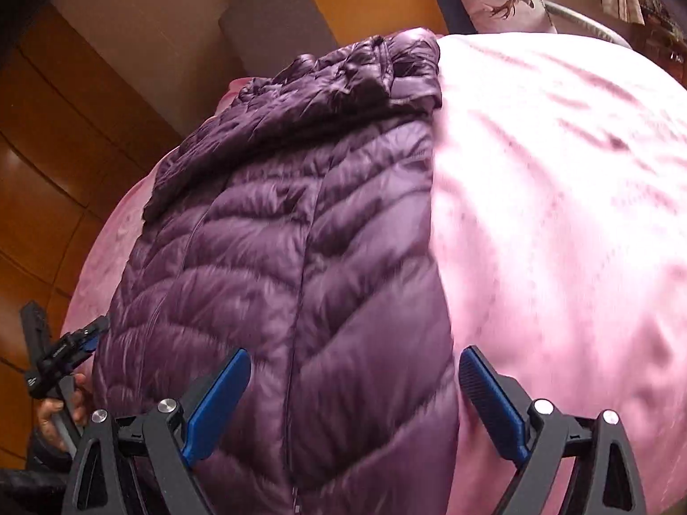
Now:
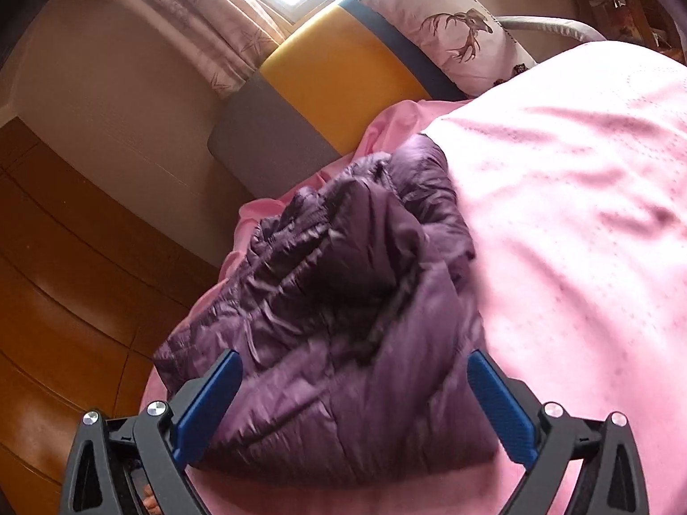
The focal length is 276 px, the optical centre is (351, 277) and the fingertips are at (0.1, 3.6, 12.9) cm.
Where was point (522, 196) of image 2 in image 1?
[495, 91]
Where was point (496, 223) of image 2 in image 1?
[467, 100]
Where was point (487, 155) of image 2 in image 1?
[477, 63]
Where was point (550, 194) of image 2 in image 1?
[520, 96]
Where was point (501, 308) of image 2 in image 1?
[453, 146]
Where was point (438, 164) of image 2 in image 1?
[430, 47]
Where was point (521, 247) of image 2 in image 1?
[484, 117]
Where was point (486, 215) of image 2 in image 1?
[459, 94]
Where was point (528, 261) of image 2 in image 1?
[487, 126]
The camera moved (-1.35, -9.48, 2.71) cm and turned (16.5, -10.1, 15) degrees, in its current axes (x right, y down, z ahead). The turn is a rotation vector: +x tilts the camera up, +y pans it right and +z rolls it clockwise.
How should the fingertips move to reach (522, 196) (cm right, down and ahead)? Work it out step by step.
In image 1: (495, 91)
Lens distortion: too large to triangulate
Depth ≈ 21.0 cm
Right of the camera ≈ 15.7 cm
Down from the camera ≈ -7.4 cm
Offset = (right, down, depth) - fingertips = (15.7, -7.4, 21.0) - (0.1, 3.6, 12.9) = (15.6, -11.0, 8.1) cm
Would closing now pinch that exact spot? no
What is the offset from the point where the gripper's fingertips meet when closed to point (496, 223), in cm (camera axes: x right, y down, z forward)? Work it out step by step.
In image 1: (467, 100)
Lens distortion: too large to triangulate
Depth ≈ 21.9 cm
Right of the camera ≈ 13.0 cm
Down from the camera ≈ -4.8 cm
Offset = (right, down, depth) - fingertips = (13.0, -4.8, 21.9) - (0.1, 3.6, 12.9) = (12.9, -8.4, 9.0) cm
Would closing now pinch that exact spot? no
